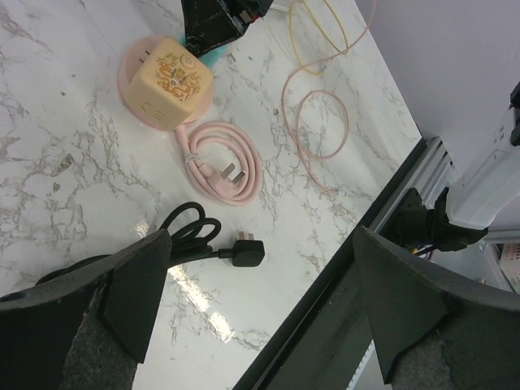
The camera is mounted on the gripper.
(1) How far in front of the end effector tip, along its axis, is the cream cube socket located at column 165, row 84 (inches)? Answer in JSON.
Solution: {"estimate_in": 6.7}
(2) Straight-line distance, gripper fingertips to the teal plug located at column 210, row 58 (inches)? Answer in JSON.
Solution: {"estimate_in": 9.8}
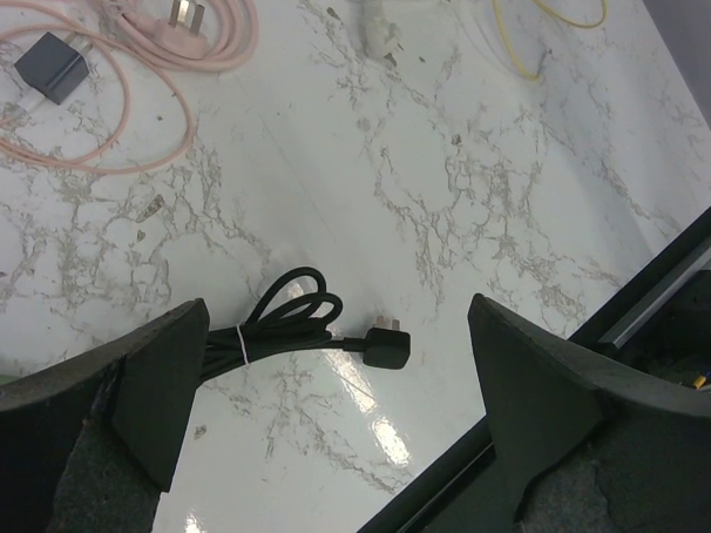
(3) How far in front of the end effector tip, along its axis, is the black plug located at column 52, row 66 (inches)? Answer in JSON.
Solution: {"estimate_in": 8.3}
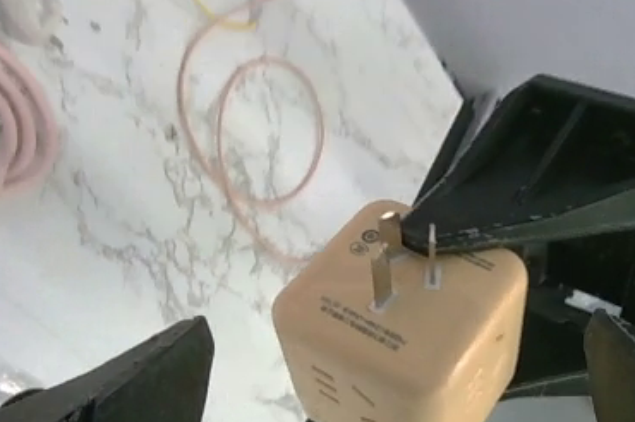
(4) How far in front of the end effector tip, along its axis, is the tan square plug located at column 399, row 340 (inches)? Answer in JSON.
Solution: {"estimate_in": 0.4}
